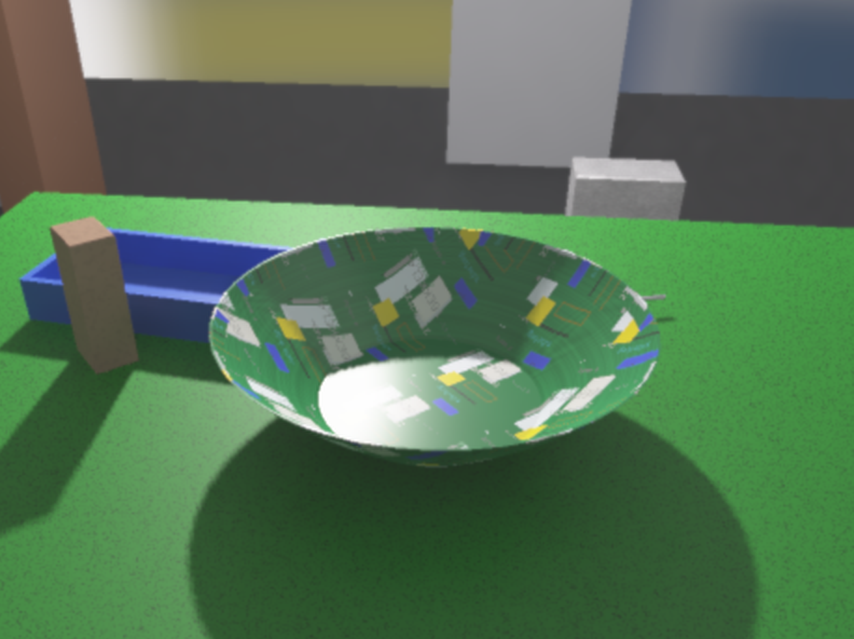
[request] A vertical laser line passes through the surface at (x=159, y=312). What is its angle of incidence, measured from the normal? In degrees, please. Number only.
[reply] 90
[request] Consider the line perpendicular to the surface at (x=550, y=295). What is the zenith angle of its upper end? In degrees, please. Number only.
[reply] 44
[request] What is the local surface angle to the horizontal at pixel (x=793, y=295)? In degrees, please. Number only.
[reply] 0
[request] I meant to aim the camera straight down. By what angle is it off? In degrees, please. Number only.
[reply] 61
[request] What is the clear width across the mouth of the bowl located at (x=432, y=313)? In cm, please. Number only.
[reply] 23.7
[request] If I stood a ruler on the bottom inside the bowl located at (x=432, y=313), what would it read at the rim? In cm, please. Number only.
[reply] 5.4
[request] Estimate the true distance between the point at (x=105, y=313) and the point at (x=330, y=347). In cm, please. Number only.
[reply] 13.6
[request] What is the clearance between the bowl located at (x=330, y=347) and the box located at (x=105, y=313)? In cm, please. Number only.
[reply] 6.8
